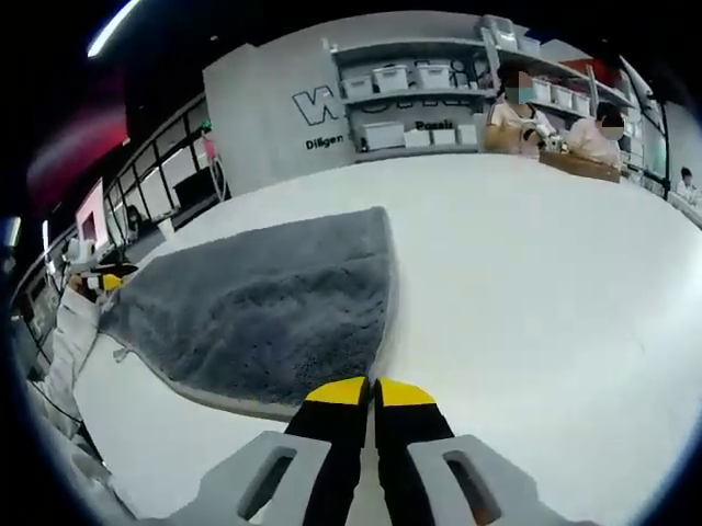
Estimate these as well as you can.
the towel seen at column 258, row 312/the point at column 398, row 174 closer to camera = The towel seen at column 258, row 312
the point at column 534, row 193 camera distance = 13.9 inches
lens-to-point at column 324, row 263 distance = 9.4 inches
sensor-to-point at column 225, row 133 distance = 84.5 inches
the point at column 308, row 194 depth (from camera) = 23.9 inches
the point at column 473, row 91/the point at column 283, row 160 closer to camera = The point at column 473, row 91
